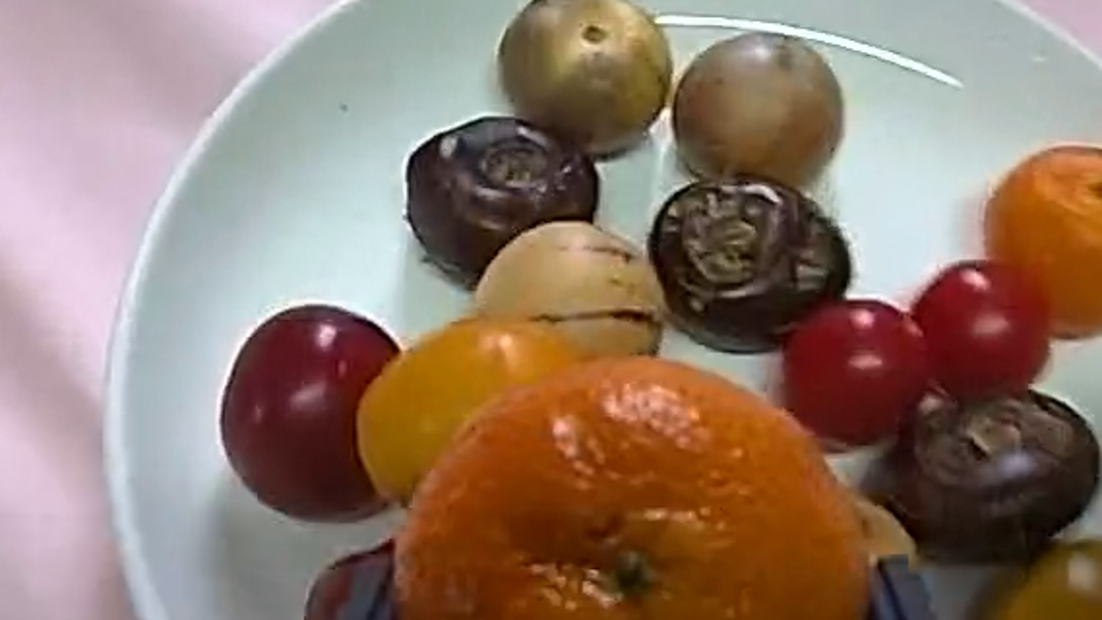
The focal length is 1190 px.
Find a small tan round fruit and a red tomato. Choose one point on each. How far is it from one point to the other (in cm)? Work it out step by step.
Small tan round fruit: pixel (570, 279), depth ≈ 22.2 cm
Red tomato: pixel (860, 357), depth ≈ 23.4 cm
Difference across the image ≈ 5.9 cm
Depth difference = 23.4 − 22.2 = 1.2 cm
Distance = √(difference across the image² + depth difference²) = √(5.9² + 1.2²) = 6.0 cm
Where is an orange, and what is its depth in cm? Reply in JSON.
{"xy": [634, 558], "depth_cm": 9.9}
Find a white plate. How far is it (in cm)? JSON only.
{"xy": [279, 210], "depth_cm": 25.5}
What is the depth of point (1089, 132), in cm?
28.6
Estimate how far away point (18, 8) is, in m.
0.291
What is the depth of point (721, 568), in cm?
10.0
